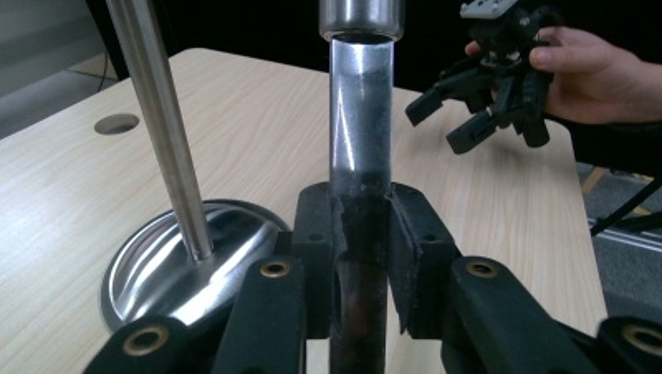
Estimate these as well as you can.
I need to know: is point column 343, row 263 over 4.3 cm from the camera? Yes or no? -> Yes
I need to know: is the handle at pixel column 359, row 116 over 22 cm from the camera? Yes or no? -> No
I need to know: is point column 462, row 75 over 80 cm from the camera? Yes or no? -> No
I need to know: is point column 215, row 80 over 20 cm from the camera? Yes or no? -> Yes
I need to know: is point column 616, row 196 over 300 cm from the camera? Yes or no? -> No
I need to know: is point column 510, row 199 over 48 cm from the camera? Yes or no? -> No
